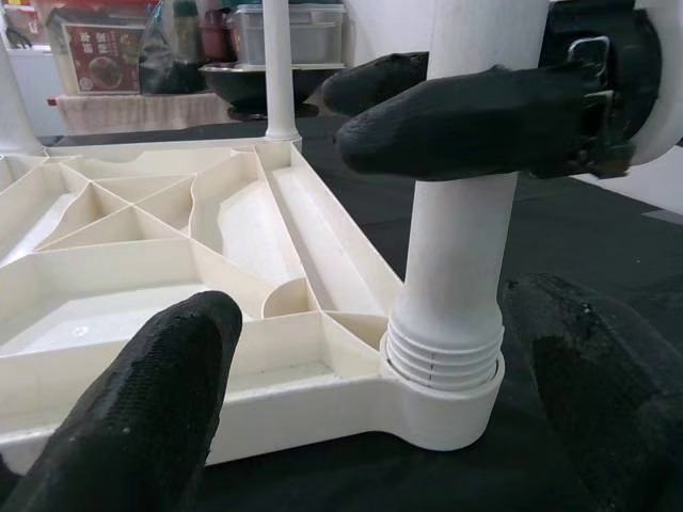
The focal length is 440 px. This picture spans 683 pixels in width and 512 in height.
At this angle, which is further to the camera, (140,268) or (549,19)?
(140,268)

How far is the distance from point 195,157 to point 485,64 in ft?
1.52

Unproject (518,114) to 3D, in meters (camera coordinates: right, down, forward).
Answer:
(0.045, -0.037, 0.112)

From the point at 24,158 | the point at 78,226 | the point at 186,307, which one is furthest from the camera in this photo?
the point at 24,158

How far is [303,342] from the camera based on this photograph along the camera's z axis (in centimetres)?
21.9

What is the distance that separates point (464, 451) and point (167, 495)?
0.15 metres

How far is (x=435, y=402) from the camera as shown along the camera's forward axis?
7.01 inches

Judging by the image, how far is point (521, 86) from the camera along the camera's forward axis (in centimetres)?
11.3

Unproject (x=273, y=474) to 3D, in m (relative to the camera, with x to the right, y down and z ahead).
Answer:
(-0.028, 0.086, 0.171)

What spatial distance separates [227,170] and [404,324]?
1.225 feet

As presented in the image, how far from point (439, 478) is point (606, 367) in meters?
0.12

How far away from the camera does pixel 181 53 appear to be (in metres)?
1.20

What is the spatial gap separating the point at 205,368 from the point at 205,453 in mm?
16

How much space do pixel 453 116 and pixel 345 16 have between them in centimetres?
107.9

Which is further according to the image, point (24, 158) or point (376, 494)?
point (24, 158)

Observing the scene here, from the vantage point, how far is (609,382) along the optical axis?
66 mm

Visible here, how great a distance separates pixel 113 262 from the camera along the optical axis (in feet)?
0.97

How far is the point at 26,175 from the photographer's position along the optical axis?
0.44 m

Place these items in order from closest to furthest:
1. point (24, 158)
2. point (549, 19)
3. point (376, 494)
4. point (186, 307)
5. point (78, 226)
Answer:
point (186, 307)
point (549, 19)
point (376, 494)
point (78, 226)
point (24, 158)

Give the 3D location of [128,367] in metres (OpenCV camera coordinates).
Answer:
(-0.033, 0.017, 0.066)

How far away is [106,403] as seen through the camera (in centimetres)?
6.1

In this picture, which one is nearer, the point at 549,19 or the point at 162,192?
the point at 549,19

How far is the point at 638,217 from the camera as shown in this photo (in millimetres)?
449
